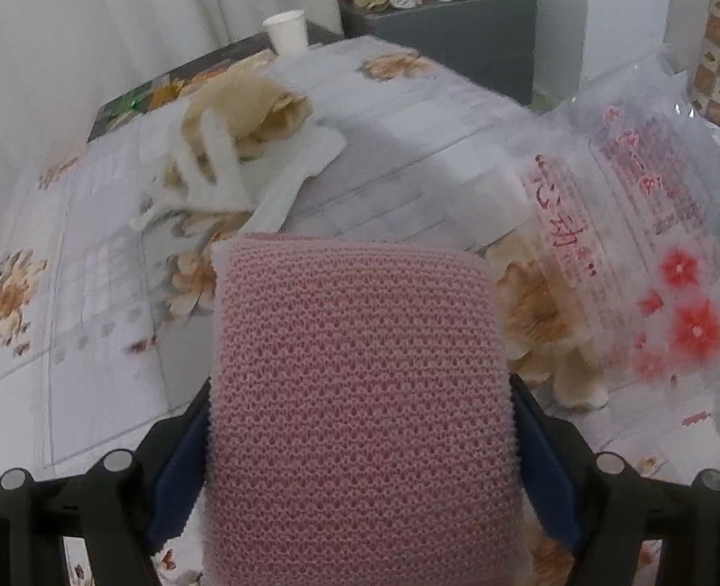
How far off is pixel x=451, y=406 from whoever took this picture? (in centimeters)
about 8.9 cm
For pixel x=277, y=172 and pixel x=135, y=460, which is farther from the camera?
pixel x=277, y=172
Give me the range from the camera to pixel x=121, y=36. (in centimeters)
about 67.6 cm
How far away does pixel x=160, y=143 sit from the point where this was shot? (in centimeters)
about 39.6 cm
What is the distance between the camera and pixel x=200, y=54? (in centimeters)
about 78.9 cm
